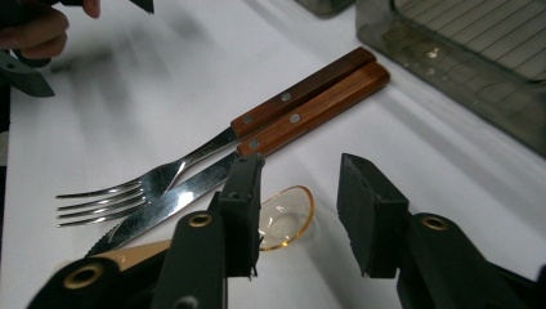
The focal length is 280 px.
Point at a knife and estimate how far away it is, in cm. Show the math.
Location: (366, 80)
Edges: (90, 249), (384, 70)
Size in the image = √((384 − 90)² + (249 − 70)²) = 344 px
Real size ≈ 19.3 cm
Distance = focal length × real size / size in the image = 280 × 19.3 / 344 = 15.7 cm
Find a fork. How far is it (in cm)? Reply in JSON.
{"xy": [128, 196], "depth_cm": 16.6}
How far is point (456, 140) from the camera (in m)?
0.138
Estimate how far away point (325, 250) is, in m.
0.125
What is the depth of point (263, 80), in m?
0.197
